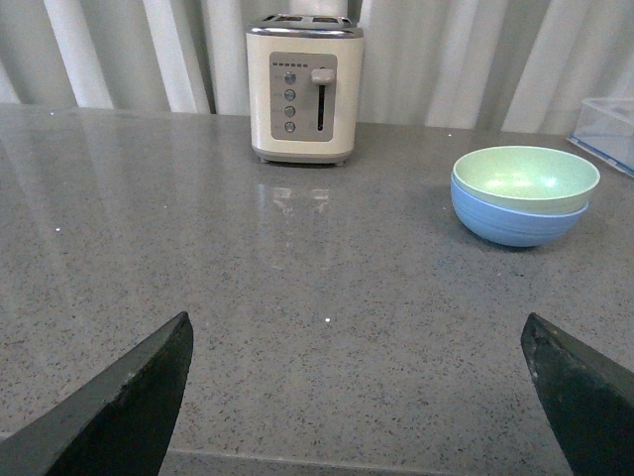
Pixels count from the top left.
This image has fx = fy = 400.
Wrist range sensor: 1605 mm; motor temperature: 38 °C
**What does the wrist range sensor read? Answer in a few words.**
1605 mm

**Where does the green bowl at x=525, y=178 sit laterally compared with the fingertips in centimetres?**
23.6cm to the right

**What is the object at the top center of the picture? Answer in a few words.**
A cream-colored toaster

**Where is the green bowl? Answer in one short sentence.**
The green bowl is inside the blue bowl.

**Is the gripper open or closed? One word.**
Open

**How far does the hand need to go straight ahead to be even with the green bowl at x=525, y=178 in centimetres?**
Approximately 35.9cm

